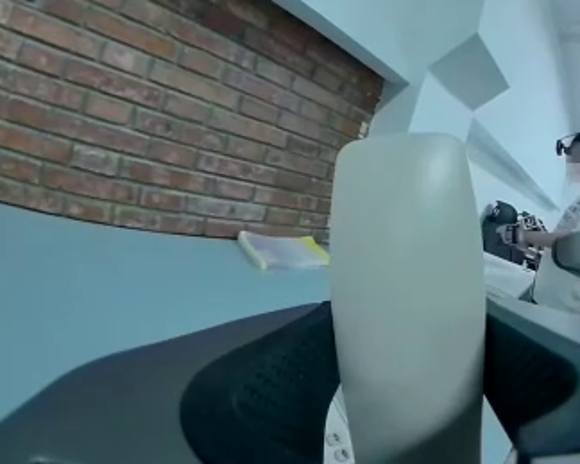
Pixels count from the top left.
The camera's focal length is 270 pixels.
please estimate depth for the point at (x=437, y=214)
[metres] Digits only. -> 0.068
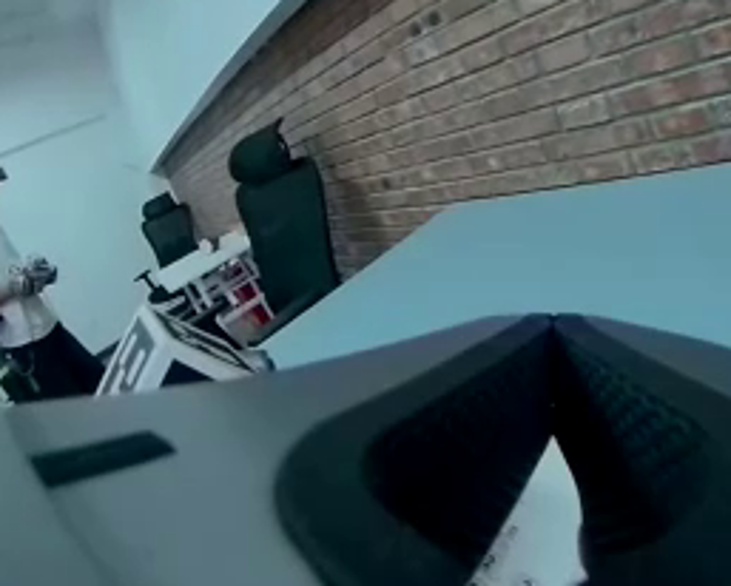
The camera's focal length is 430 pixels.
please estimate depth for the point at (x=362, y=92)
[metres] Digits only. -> 1.162
